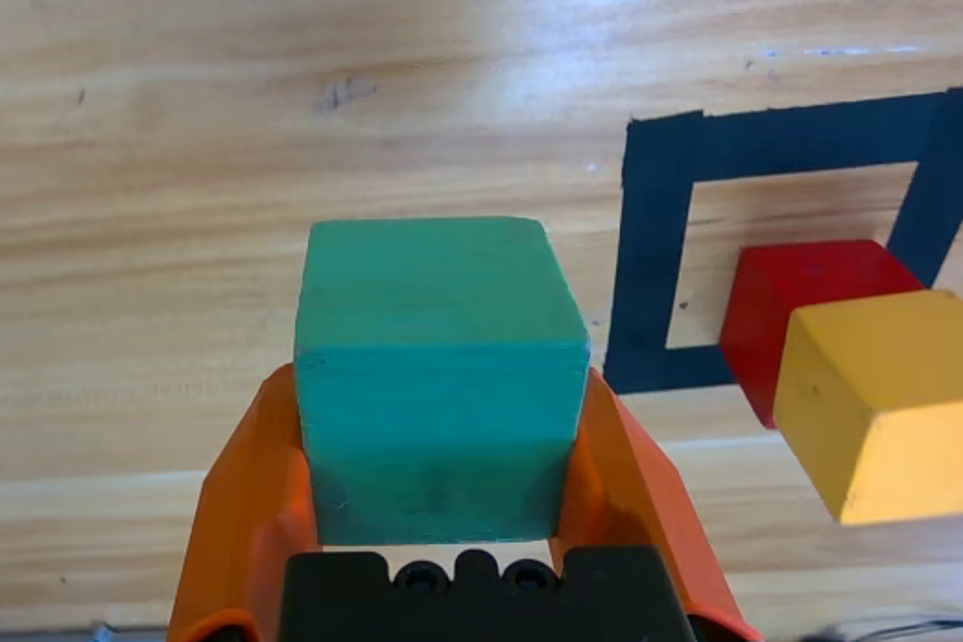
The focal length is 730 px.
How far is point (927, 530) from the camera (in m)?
0.308
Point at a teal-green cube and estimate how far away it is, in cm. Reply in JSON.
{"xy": [438, 371], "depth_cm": 10.0}
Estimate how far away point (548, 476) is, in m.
0.112
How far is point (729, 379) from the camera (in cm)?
25.5
